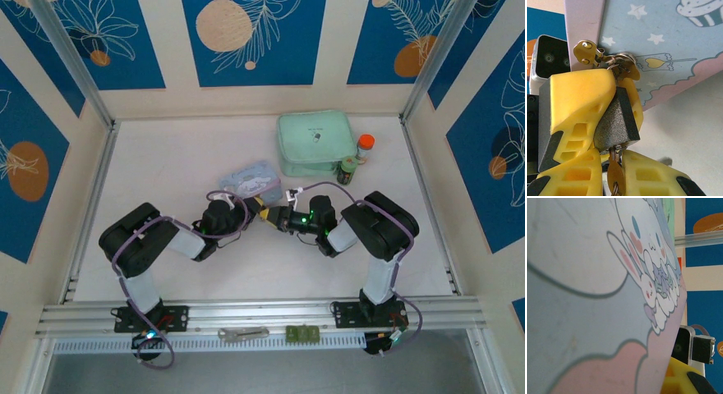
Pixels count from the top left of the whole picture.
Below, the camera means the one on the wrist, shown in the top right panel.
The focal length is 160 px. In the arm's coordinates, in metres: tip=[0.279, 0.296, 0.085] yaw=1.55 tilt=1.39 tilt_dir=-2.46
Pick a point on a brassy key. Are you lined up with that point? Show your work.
Brassy key: at (615, 174)
Spot straight below the gripper: (613, 158)
Gap right in the image ≈ 0.015 m
Gap up in the image ≈ -0.009 m
Image right, in the arm's axes = (cos(yaw), sin(yaw)) = (cos(1.55), sin(1.55)) = (0.021, 1.000)
Image up, in the arm's axes = (-sin(yaw), cos(yaw)) = (-1.000, 0.021)
Move = gap right × image right + gap up × image up = 0.015 × (0.021, 1.000) + (-0.009) × (-1.000, 0.021) = (0.009, 0.015) m
New position = tip + move = (0.279, 0.296) + (0.009, 0.015) = (0.288, 0.311) m
Length of the move = √(0.009² + 0.015²) = 0.017 m
Lined up (within 0.02 m)? 0.017 < 0.02, so yes
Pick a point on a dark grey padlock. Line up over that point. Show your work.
Dark grey padlock: at (614, 124)
Spot straight below the gripper: (613, 158)
Gap right in the image ≈ 0.023 m
Gap up in the image ≈ 0.013 m
Image right, in the arm's axes = (cos(yaw), sin(yaw)) = (cos(1.55), sin(1.55)) = (0.021, 1.000)
Image up, in the arm's axes = (-sin(yaw), cos(yaw)) = (-1.000, 0.021)
Move = gap right × image right + gap up × image up = 0.023 × (0.021, 1.000) + 0.013 × (-1.000, 0.021) = (-0.013, 0.023) m
New position = tip + move = (0.279, 0.296) + (-0.013, 0.023) = (0.266, 0.319) m
Length of the move = √((-0.013)² + 0.023²) = 0.026 m
Lined up before the move (within 0.02 m)? 0.026 ≥ 0.02, so no
